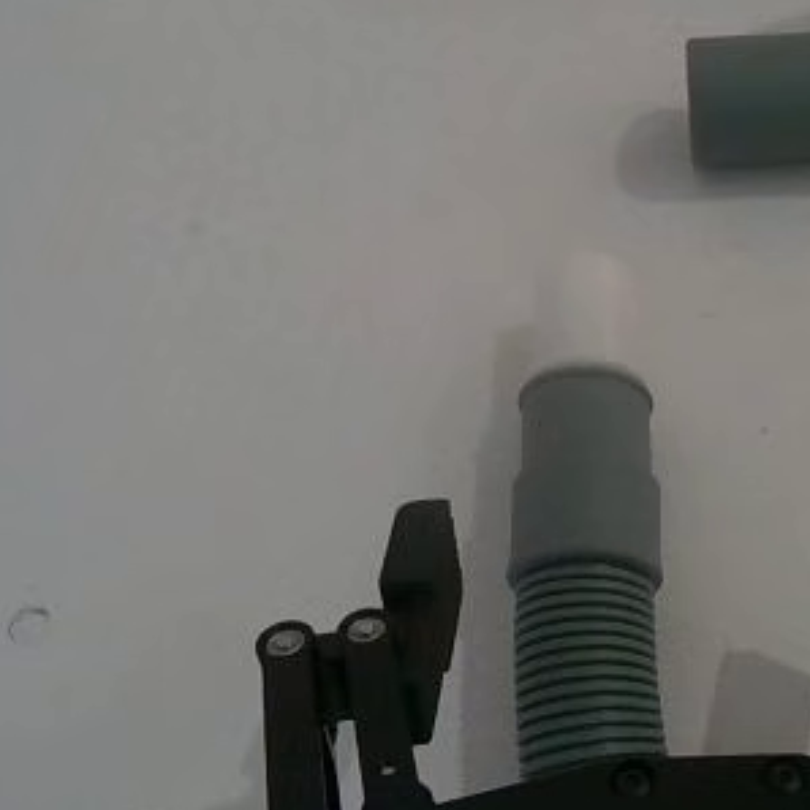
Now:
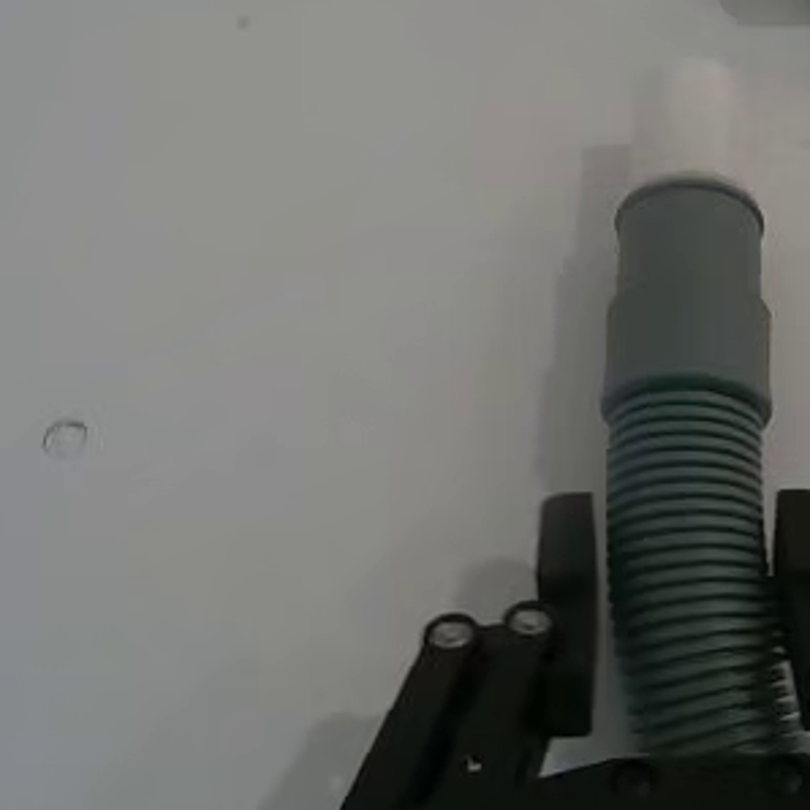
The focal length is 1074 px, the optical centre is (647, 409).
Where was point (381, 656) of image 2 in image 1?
out of view
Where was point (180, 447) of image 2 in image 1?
[131, 630]
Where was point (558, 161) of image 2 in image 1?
[474, 343]
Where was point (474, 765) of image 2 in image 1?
on the gripper
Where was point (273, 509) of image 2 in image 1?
[214, 686]
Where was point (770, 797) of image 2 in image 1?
on the gripper
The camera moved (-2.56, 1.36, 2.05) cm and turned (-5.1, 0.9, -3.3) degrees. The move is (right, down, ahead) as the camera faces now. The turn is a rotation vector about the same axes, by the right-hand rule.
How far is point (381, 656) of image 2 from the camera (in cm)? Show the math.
In image 1: out of view, so can't triangulate
Depth by eye ≈ 19.9 cm
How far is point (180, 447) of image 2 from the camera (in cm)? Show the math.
In image 1: (131, 630)
Lens distortion: small
With the camera's turn undone = (131, 630) rotated by (5.1, -0.9, 3.3) degrees = (108, 503)
Disparity in x = 108 - 180 = -72 px
Pixels from centre = 108 - 647 = -539 px
Depth = (focal length * move right - pixels from centre * move ahead) / disparity = (1074 * (-2.56) - (-539) * 2.05) / (-72) = (-2749.44 - (-1104.95)) / (-72) = -1644.49 / (-72) = 22.8 cm
